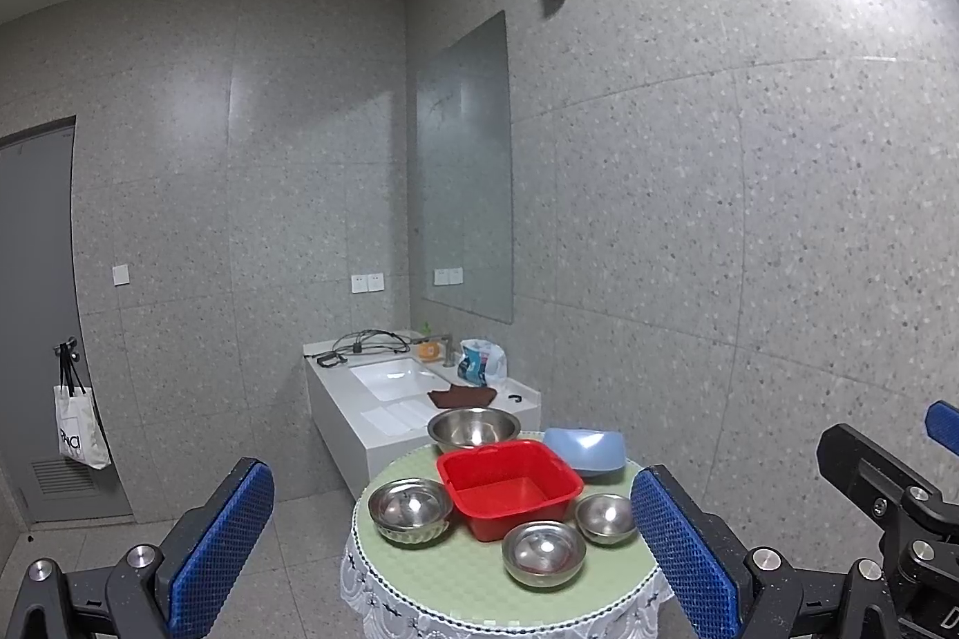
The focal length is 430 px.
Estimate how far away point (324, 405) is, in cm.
170.2
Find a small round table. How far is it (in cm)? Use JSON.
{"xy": [450, 578], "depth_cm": 58.4}
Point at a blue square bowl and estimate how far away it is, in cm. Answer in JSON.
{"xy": [588, 450], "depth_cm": 85.5}
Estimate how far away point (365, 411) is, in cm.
140.8
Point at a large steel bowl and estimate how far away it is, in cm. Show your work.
Position in the image: (474, 427)
Opposite edges: (429, 434), (516, 418)
Size in the image = sqrt((516 - 429)^2 + (434 - 418)^2) = 88 px
Actual size: about 20.0 cm
Distance from the camera = focal length * actual size / size in the image = 430 * 20.0 / 88 = 97.7 cm
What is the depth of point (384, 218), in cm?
216.9
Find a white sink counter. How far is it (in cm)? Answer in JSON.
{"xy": [369, 402], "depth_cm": 149.0}
